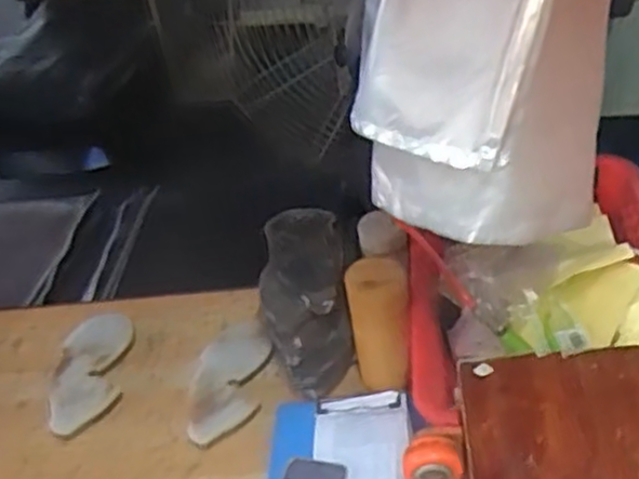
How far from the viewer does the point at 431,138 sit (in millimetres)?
586

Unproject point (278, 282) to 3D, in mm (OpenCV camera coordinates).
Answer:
(-54, 59, 1076)

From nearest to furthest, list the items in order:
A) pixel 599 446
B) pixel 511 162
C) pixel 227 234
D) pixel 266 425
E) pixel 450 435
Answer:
1. pixel 511 162
2. pixel 599 446
3. pixel 450 435
4. pixel 266 425
5. pixel 227 234

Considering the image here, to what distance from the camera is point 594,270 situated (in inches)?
42.23

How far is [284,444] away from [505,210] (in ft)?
1.779

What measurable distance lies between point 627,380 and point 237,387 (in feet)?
1.821

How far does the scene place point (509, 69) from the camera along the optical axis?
557 millimetres

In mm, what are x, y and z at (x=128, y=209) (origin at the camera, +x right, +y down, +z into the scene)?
(-575, -91, 2455)

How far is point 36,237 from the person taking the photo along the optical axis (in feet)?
7.515

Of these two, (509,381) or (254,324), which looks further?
(254,324)

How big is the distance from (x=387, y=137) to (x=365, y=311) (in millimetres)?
451

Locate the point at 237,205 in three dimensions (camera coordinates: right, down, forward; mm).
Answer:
(-241, -100, 2393)

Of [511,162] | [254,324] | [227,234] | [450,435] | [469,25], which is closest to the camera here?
[469,25]

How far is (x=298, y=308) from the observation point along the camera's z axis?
1.034 m

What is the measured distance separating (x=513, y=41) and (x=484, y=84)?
3.5 cm

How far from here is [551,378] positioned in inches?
31.69

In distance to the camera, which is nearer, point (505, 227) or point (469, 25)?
point (469, 25)

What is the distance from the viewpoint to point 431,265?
3.618 ft

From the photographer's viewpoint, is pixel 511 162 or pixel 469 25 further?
pixel 511 162

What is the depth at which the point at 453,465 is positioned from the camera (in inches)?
31.45

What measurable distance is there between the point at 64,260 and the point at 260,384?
3.899 feet

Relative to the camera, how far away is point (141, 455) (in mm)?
1078

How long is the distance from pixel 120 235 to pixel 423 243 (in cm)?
129.5
